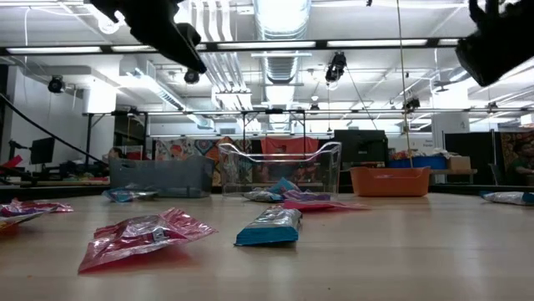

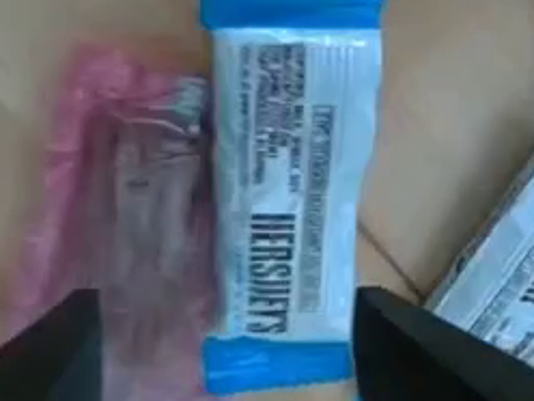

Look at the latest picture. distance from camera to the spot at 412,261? 16.0 centimeters
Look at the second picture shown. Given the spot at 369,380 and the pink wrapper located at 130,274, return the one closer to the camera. The spot at 369,380
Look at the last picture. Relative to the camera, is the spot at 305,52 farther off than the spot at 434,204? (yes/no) No
